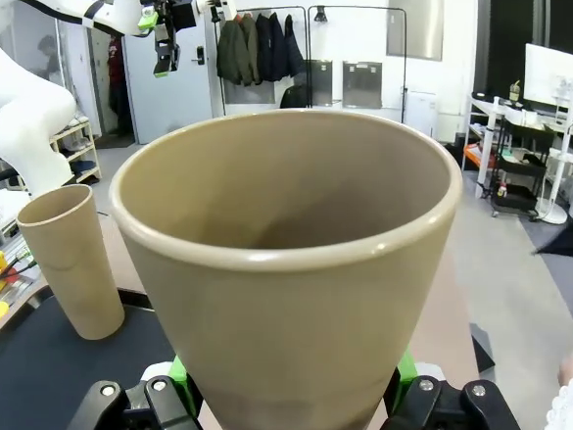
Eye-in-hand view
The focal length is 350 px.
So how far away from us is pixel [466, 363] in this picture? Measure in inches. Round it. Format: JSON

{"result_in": 12}

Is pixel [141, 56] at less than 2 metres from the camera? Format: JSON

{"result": false}

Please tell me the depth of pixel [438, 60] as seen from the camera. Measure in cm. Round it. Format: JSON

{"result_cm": 332}

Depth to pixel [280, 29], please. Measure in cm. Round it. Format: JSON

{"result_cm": 326}

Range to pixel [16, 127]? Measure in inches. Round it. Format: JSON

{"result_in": 19}

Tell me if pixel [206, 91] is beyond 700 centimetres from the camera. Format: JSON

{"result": false}

